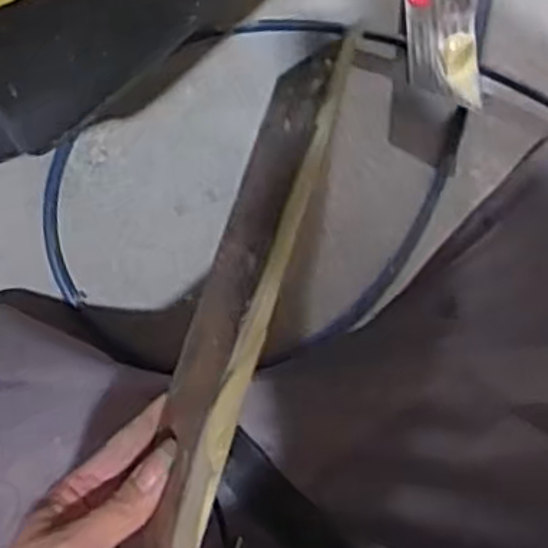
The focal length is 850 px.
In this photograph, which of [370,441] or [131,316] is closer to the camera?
[370,441]

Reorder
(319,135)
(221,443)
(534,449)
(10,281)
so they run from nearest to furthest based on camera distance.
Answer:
1. (221,443)
2. (319,135)
3. (534,449)
4. (10,281)

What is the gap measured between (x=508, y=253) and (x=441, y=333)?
62 millimetres

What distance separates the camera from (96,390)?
2.058 feet

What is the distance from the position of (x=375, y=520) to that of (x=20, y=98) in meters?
0.329

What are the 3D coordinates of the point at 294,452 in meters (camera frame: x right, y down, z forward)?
(0.012, 0.114, 0.557)

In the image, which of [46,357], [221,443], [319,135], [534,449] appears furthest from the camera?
[46,357]

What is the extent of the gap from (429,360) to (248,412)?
0.404ft

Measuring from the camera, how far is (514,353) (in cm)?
50.8

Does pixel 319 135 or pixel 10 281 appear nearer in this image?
pixel 319 135

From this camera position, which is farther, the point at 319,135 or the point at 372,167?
the point at 372,167

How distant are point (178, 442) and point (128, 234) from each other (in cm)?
44.7

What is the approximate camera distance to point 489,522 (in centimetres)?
51.5

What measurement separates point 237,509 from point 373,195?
0.425 metres

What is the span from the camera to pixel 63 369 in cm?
63.7

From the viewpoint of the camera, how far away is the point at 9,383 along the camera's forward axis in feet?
2.106

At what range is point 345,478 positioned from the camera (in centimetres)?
54.6

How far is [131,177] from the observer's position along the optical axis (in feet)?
2.763

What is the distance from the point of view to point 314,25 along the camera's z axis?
86.9cm

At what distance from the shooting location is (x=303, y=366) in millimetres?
559

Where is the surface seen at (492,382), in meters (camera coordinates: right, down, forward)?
(0.125, 0.062, 0.514)

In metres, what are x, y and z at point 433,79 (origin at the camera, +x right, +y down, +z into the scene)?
(0.161, -0.198, 0.879)

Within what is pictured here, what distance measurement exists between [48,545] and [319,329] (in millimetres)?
471
